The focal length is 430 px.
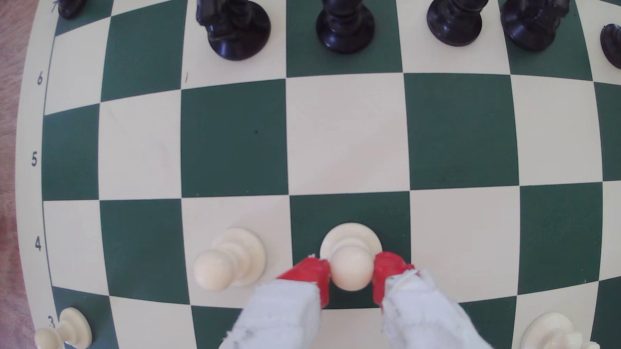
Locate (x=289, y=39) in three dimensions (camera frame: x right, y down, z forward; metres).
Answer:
(-0.007, -0.044, 0.131)

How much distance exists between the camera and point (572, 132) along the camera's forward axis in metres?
0.12

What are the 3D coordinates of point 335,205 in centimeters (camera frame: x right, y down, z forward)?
(0.7, 0.9, 12.8)

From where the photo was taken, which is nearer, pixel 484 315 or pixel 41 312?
pixel 484 315

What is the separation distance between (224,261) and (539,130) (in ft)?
0.34

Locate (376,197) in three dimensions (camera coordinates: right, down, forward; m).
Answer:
(0.020, 0.007, 0.127)

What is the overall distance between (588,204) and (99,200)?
0.574 ft

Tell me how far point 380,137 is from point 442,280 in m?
0.05

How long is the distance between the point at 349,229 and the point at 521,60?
0.08 metres

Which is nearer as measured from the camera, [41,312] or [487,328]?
[487,328]

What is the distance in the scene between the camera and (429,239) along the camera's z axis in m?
0.12

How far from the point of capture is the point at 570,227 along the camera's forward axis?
118 mm

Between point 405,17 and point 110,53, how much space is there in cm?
10.9

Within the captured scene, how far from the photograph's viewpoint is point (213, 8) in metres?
0.10

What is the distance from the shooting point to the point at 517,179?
0.398 feet

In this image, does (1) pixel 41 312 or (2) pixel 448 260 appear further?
(1) pixel 41 312

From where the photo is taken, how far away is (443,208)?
0.12m

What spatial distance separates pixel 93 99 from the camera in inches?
5.53

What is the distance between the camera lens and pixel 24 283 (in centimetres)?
14.7

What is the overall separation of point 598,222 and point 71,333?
0.20 meters

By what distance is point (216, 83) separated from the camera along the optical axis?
13.4 cm
